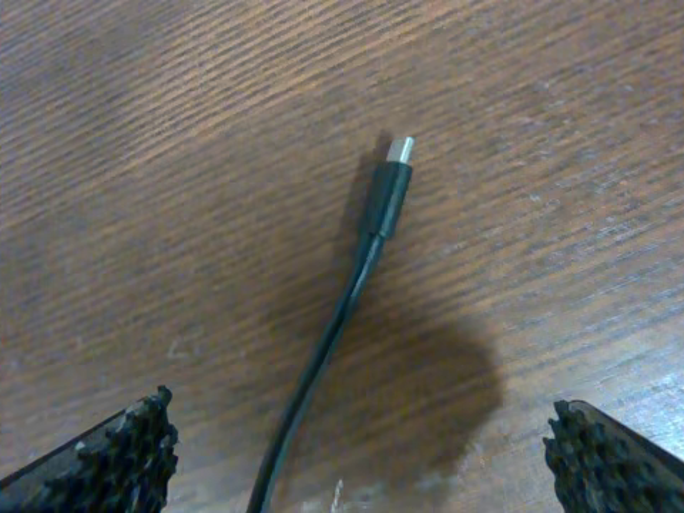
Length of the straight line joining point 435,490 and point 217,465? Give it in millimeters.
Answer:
57mm
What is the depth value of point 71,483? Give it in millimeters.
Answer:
63mm.
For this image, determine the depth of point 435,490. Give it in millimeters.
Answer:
Its depth is about 114mm.
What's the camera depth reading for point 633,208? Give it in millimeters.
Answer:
Looks like 112mm.
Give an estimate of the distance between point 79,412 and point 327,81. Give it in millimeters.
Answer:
Around 114mm, point to point.
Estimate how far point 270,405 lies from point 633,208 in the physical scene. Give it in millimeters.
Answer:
Best guess: 105mm.
